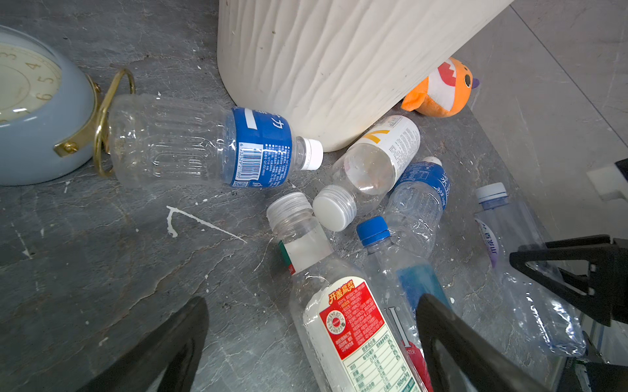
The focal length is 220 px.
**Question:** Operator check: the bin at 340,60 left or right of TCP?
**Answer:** right

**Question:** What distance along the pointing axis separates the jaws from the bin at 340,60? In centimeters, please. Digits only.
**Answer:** 12.8

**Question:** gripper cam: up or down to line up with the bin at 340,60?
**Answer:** up

